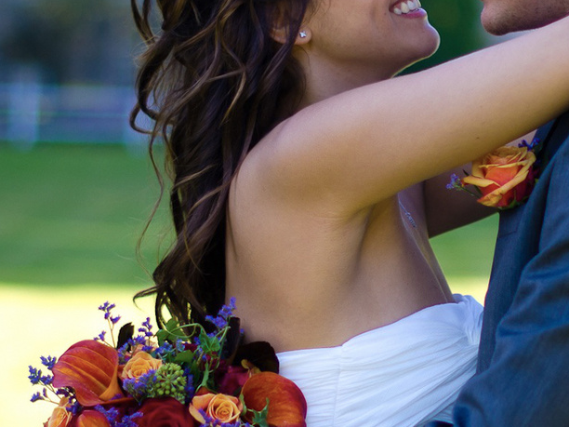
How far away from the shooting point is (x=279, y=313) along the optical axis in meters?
2.46

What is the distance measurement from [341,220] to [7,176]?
2113 centimetres

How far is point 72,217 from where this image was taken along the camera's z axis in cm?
1780

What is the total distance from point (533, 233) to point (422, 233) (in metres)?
0.99

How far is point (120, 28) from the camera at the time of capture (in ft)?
135

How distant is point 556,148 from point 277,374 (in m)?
0.66

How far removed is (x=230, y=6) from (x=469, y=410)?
45.4 inches

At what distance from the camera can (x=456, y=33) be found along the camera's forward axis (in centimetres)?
4061

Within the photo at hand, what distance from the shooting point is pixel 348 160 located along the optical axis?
220cm

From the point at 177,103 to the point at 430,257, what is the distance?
2.21 feet

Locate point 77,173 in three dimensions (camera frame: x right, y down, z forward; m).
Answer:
(-3.94, -0.76, 23.71)

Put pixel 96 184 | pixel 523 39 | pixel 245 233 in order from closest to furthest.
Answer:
pixel 523 39
pixel 245 233
pixel 96 184

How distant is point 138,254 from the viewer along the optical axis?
135 inches

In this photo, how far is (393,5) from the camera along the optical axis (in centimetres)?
268

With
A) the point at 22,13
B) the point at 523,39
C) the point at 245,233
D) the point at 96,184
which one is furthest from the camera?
the point at 22,13

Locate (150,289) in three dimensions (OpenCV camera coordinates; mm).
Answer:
(-301, 172, 2778)

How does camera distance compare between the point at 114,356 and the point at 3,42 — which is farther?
the point at 3,42

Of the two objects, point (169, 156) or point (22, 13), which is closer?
point (169, 156)

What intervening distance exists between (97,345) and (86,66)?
39186 millimetres

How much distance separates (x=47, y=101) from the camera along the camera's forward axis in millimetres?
30676

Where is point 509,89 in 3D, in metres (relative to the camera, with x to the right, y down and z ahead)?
(0.38, -0.21, 2.05)

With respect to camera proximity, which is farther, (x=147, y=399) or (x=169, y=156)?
(x=169, y=156)

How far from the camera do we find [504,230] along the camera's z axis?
7.06 ft
